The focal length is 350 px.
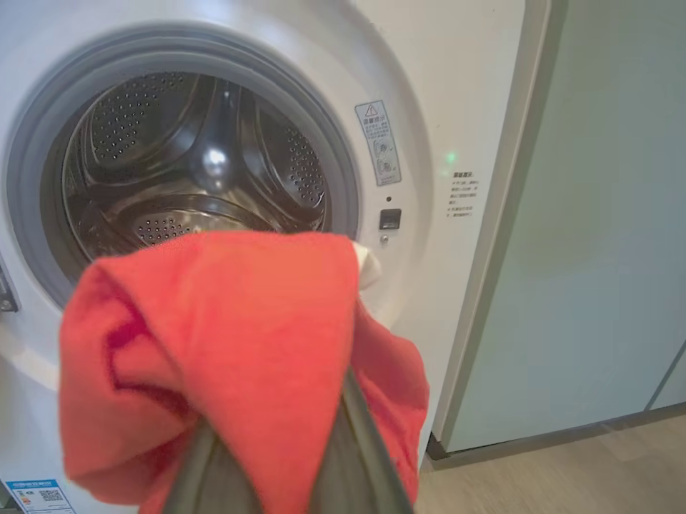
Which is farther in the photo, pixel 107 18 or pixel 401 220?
pixel 401 220

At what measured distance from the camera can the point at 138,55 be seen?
0.830 ft

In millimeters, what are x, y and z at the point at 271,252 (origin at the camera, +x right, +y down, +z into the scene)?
(-16, -1, 79)

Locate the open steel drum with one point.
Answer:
[198, 170]

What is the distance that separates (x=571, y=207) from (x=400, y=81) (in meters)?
0.25

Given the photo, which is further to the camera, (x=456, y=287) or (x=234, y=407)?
(x=456, y=287)

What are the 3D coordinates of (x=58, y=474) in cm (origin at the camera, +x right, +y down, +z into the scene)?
(-37.2, 29.0, 41.7)

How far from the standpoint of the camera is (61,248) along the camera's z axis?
316 millimetres

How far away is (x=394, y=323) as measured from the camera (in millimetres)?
420

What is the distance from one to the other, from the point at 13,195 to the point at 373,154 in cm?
33.0

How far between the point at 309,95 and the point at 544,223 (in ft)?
0.97

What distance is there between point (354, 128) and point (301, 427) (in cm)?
30.3

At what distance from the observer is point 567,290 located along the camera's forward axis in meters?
0.48

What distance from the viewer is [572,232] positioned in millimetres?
437

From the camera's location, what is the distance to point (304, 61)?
0.945ft

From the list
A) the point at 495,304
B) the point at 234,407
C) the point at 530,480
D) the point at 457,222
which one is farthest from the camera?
the point at 530,480

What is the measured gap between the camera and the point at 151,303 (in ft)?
0.22

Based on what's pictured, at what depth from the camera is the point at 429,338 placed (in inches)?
17.59
